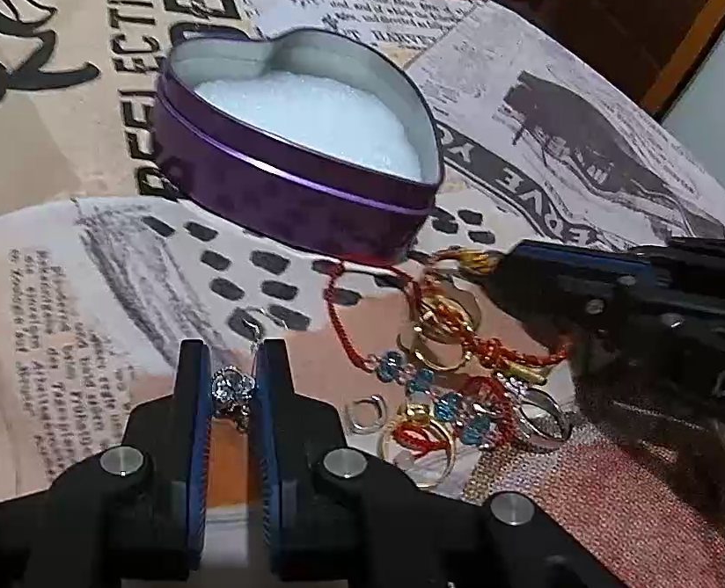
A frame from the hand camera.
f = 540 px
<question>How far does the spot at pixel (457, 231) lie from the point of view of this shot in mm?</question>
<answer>around 209 mm</answer>
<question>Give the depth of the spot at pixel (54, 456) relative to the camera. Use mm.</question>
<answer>around 105 mm</answer>
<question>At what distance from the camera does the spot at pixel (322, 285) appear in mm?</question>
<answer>around 166 mm</answer>
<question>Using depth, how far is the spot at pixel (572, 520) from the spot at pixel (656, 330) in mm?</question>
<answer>around 51 mm</answer>
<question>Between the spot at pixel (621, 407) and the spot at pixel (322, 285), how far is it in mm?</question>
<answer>around 104 mm</answer>
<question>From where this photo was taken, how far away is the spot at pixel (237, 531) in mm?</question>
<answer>around 106 mm</answer>
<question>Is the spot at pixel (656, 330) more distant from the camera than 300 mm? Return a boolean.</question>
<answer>false</answer>
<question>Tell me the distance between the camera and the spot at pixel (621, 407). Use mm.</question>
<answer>around 156 mm</answer>
